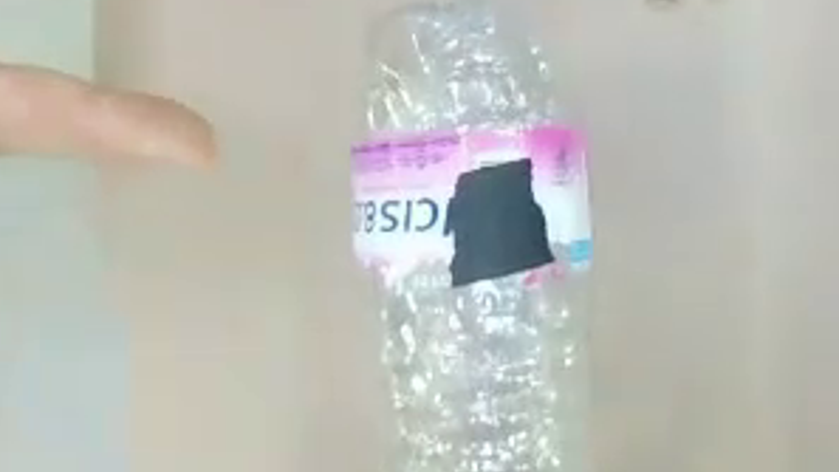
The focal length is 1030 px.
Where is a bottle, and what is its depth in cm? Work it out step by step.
Position in the image: (470, 165)
Endpoints: (382, 339), (586, 339)
Apparent span = 586 - 382 = 204 px
Real span ≈ 4.8 cm
Distance = focal length × real span / apparent span = 1030 × 4.8 / 204 = 24.2 cm
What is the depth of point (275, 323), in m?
0.295
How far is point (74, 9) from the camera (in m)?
1.293
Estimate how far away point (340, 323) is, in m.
0.291
